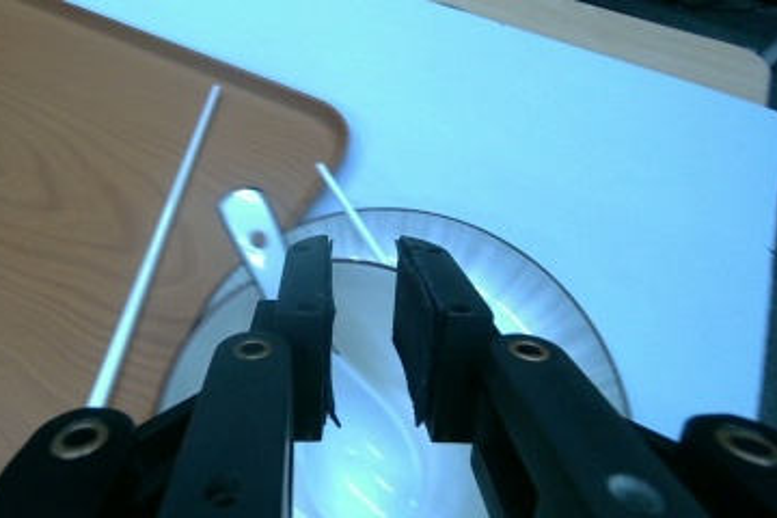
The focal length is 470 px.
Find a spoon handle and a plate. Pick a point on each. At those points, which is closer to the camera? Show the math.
Spoon handle: pixel (249, 223), depth ~ 16.4 cm
Plate: pixel (560, 292), depth ~ 20.9 cm
Compare the depths: 16.4 < 20.9
Closer to the camera: spoon handle
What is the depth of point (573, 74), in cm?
32.5
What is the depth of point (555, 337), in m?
0.21
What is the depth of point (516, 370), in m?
0.07
